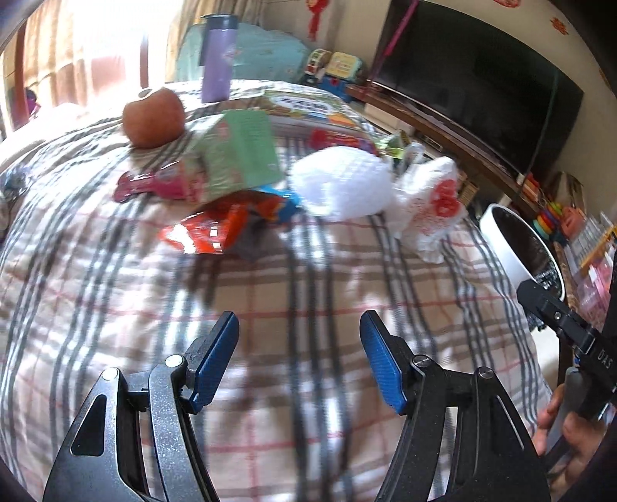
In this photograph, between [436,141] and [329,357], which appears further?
[436,141]

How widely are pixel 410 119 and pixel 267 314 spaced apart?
4.150 ft

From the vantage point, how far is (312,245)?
18.0cm

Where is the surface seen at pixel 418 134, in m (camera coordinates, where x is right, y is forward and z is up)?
(0.677, 1.075, 0.666)

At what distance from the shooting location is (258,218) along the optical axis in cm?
14.4

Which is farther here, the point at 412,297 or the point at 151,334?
the point at 412,297

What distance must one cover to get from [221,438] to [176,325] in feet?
0.229

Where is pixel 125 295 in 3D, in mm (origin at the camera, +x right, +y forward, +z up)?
(-113, 126, -27)

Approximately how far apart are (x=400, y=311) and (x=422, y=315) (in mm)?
22

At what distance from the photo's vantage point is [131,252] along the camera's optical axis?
0.147 meters

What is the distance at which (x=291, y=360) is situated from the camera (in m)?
0.126

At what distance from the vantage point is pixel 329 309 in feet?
0.495

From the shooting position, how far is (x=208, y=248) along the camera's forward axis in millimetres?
137

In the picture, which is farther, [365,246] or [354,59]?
[354,59]

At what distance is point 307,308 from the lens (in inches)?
5.81

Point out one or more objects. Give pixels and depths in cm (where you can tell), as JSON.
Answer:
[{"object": "bench", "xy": [270, 294], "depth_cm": 14.8}, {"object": "white plastic bag", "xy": [428, 201], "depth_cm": 17.0}, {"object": "white foam net", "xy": [339, 185]}, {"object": "orange wrapper", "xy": [208, 232], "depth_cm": 14.3}]

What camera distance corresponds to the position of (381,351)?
0.274 ft

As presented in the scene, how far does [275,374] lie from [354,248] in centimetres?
11.4
